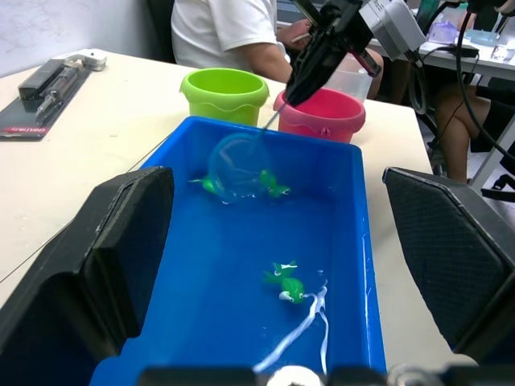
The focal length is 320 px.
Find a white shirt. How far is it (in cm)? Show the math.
Location: (208, 27)
Opposite edges: (172, 35), (274, 35)
Size in the image = 274 - 172 = 102 px
True size ≈ 28.9 cm
Distance = focal length × true size / size in the image = 320 × 28.9 / 102 = 90.7 cm
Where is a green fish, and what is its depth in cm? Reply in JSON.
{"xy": [292, 287], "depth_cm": 24.8}
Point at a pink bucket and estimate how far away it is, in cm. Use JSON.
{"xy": [323, 120], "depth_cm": 33.5}
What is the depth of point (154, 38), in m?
0.987
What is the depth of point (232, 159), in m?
0.352
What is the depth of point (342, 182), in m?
0.325
